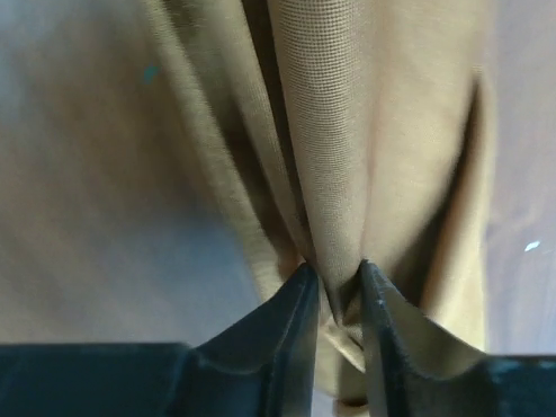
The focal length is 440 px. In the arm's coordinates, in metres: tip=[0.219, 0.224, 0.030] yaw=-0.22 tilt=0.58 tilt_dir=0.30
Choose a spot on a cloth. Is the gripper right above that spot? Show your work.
Cloth: at (322, 59)
Where the gripper would land: (337, 271)
Error right in the image ~ -0.006 m
Error up in the image ~ 0.071 m
Image right, in the arm's axes = (cos(yaw), sin(yaw)) = (cos(-0.22), sin(-0.22)) = (0.976, -0.218)
Image up, in the arm's axes = (-sin(yaw), cos(yaw)) = (0.218, 0.976)
Move = error right * image right + error up * image up = -0.006 * (0.976, -0.218) + 0.071 * (0.218, 0.976) = (0.010, 0.071) m
Goal = tip + move = (0.219, 0.224) + (0.010, 0.071) = (0.229, 0.295) m
Distance to move = sqrt(0.010**2 + 0.071**2) = 0.072 m
Lined up (within 0.02 m)? 0.072 >= 0.02, so no
